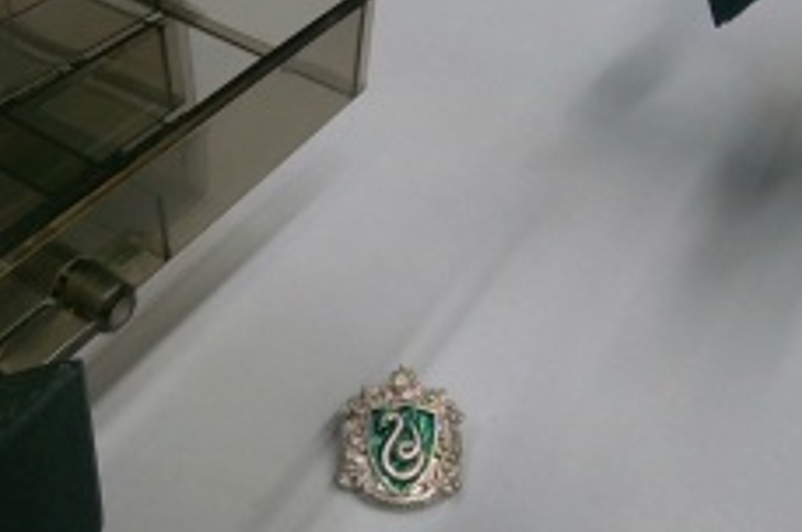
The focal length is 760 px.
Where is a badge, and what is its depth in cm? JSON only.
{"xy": [404, 435], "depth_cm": 20.9}
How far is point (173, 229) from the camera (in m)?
0.152
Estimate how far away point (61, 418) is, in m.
0.079
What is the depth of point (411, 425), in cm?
21.0
